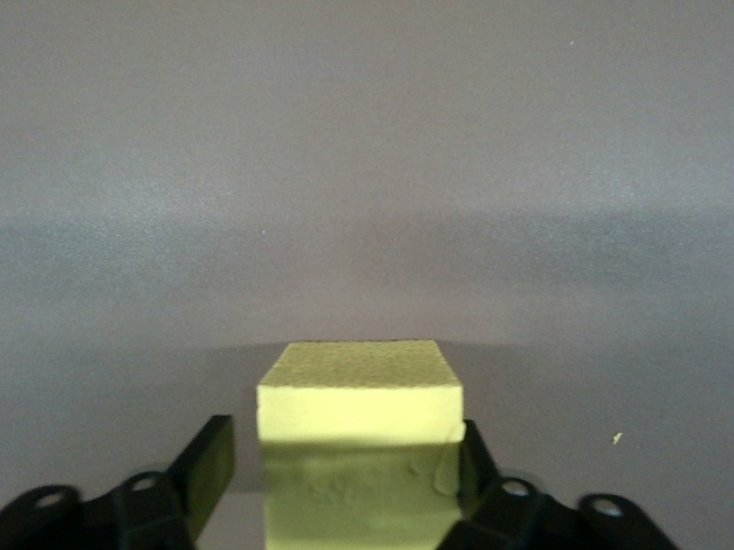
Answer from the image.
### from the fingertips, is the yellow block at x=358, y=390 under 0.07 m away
yes

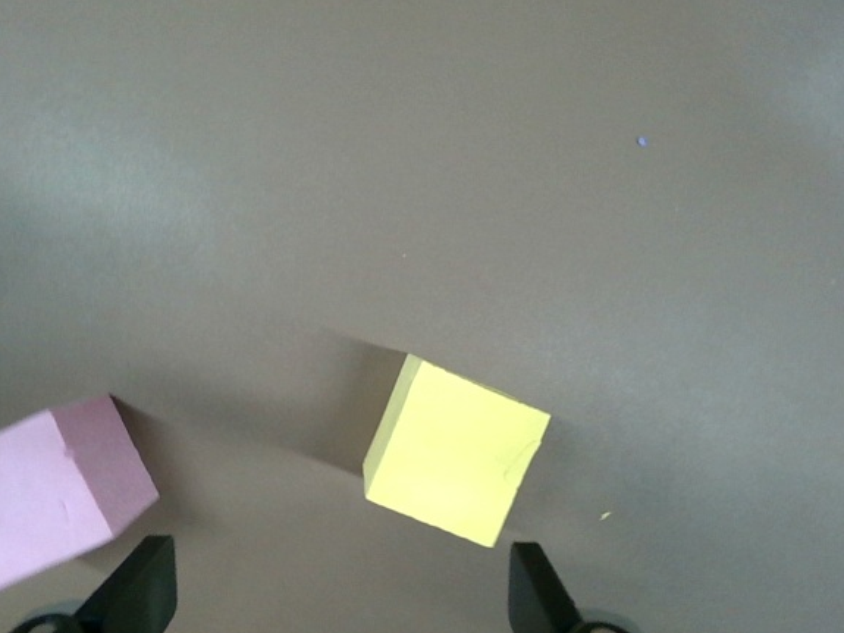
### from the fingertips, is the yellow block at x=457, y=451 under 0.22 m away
yes

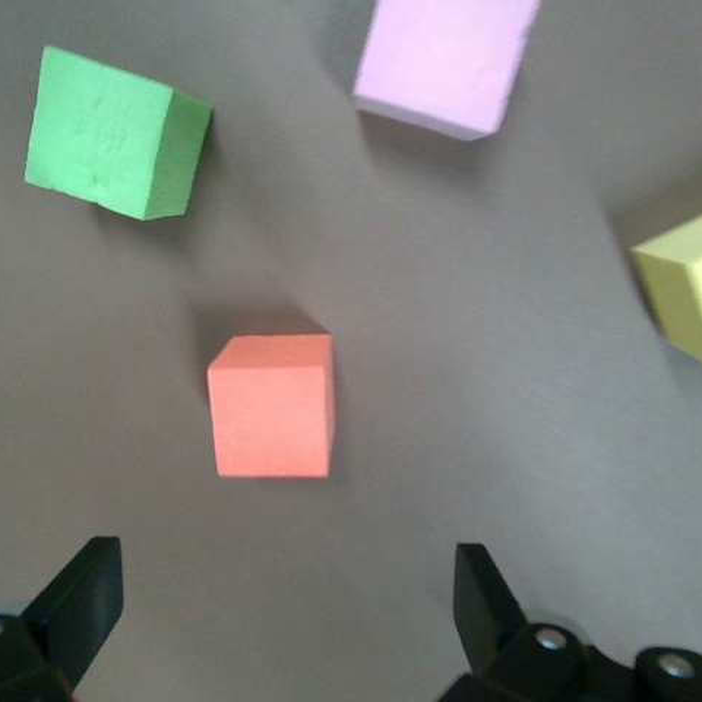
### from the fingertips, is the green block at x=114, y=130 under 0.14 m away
no

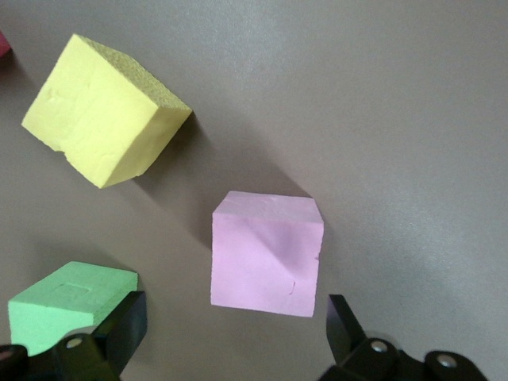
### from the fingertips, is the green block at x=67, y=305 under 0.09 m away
no

